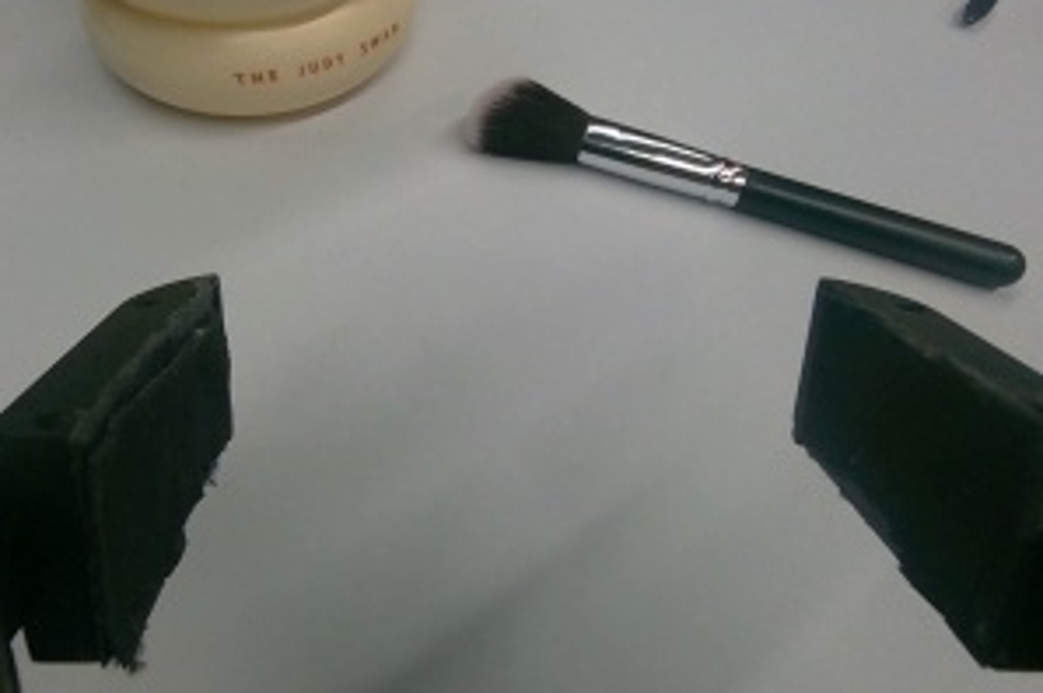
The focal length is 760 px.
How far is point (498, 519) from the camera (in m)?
0.158
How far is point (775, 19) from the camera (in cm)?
27.8
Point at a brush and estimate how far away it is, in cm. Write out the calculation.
Pixel: (526, 124)
Edges: (477, 108), (1025, 256)
Span in the image = √((1025 - 477)² + (256 - 108)²) = 568 px
True span ≈ 15.2 cm
Depth = focal length · true span / span in the image = 760 · 15.2 / 568 = 20.3 cm
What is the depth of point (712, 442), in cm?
17.1
